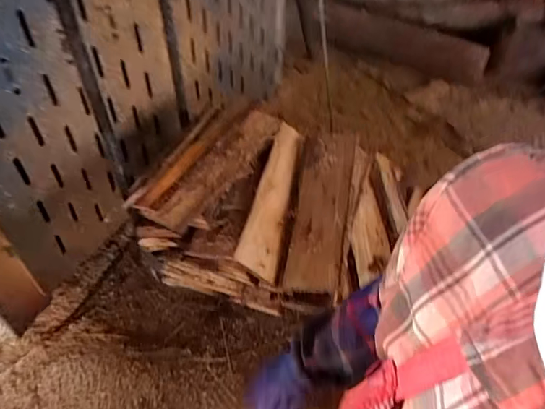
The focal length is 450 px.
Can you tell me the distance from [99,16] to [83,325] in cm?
100.8

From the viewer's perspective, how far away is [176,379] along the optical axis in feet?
4.728

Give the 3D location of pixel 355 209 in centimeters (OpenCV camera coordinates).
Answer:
(25.4, 1.4, 138.2)

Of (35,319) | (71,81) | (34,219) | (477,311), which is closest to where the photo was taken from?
(477,311)

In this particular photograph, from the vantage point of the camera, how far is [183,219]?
121.0cm

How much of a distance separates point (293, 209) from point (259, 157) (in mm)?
215

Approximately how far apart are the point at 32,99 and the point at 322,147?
0.845 metres

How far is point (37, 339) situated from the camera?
1.507m

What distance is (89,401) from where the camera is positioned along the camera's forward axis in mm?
1389

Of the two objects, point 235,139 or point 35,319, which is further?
point 35,319

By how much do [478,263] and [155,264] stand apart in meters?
1.381

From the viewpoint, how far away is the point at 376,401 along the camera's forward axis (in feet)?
0.948

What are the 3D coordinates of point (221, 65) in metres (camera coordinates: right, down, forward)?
(-0.232, -0.634, 2.050)

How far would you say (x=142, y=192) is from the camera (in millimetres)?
1187

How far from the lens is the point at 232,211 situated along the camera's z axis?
1278 mm

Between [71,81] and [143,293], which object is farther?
[143,293]

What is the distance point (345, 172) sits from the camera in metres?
1.437

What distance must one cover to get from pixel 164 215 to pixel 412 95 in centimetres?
187.7

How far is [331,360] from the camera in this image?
56.3 cm

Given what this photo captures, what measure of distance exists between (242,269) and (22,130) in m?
0.677

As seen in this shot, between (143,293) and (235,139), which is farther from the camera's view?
(143,293)

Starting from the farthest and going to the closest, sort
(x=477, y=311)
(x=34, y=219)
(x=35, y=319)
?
(x=35, y=319)
(x=34, y=219)
(x=477, y=311)

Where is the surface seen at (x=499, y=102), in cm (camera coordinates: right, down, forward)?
(129.0, -58.2, 255.8)
